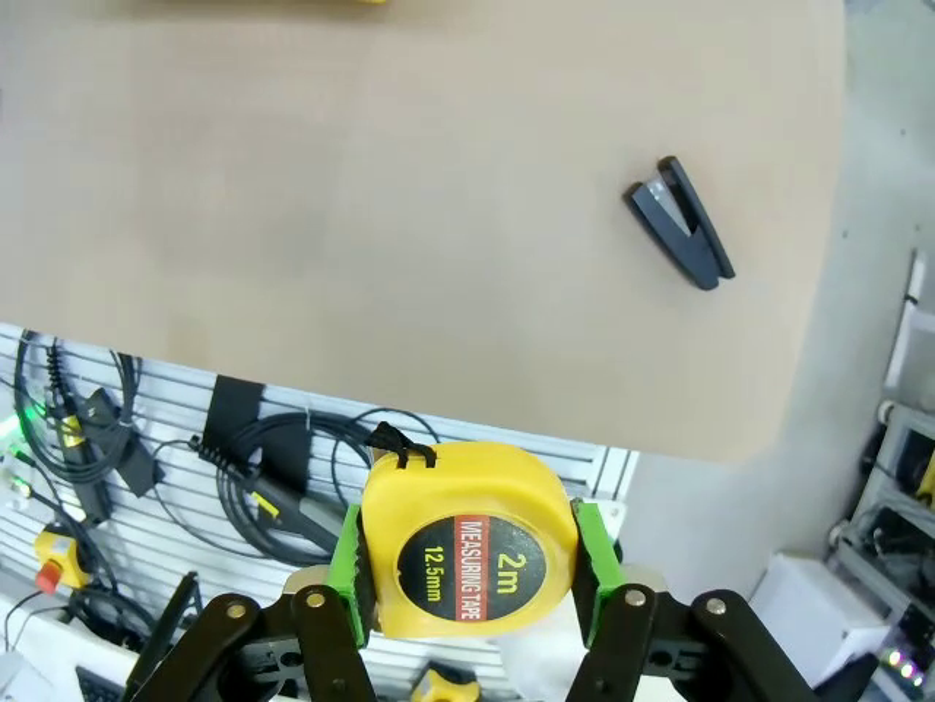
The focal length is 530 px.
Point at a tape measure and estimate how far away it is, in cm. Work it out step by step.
Pixel: (472, 534)
Endpoints: (369, 556), (575, 520)
Size in pixels = sqrt((575 - 369)^2 + (556 - 520)^2) = 209 px
True size: about 4.9 cm
Distance from the camera = focal length * true size / size in pixels = 530 * 4.9 / 209 = 12.4 cm
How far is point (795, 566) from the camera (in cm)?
147.7
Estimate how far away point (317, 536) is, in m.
0.597
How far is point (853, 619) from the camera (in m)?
1.155
